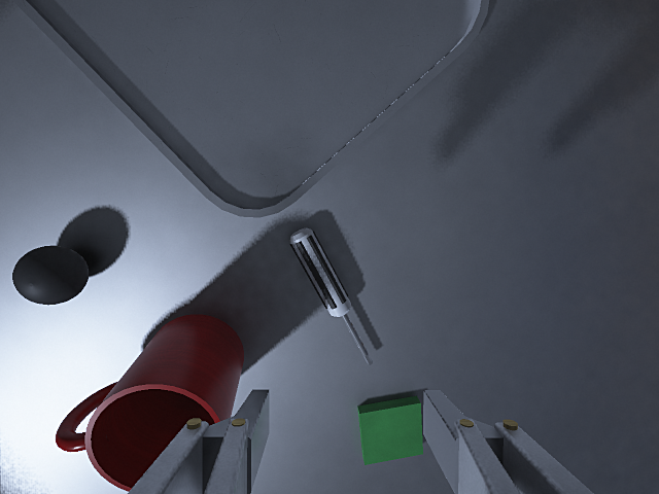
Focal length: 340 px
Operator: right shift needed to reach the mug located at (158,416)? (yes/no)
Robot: No.
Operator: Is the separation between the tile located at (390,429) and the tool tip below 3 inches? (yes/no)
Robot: No.
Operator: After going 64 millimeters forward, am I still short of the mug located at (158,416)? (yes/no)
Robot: Yes.
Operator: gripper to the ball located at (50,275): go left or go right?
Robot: Left.
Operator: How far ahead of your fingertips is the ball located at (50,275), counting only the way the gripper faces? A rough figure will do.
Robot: 7 centimeters forward.
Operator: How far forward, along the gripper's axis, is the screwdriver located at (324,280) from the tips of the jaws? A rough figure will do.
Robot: 11 centimeters forward.
